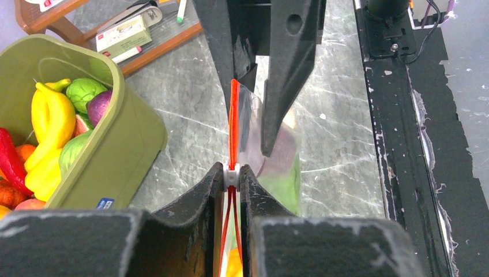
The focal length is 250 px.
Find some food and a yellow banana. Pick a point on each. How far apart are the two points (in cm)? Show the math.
Food: at (85, 88), depth: about 44.3 cm
Yellow banana: at (60, 106), depth: about 41.9 cm
Difference across the image: about 4.6 cm
Depth difference = 44.3 - 41.9 = 2.4 cm
Distance = sqrt(difference across the image^2 + depth difference^2) = sqrt(4.6^2 + 2.4^2) = 5.2 cm
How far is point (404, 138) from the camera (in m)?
0.367
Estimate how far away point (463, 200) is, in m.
0.320
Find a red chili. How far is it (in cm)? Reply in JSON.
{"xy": [12, 168], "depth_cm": 39.7}
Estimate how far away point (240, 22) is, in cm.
14.0
